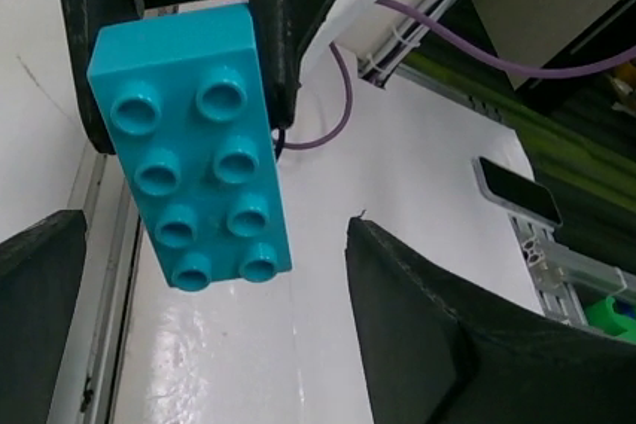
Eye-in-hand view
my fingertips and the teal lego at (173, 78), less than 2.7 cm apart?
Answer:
no
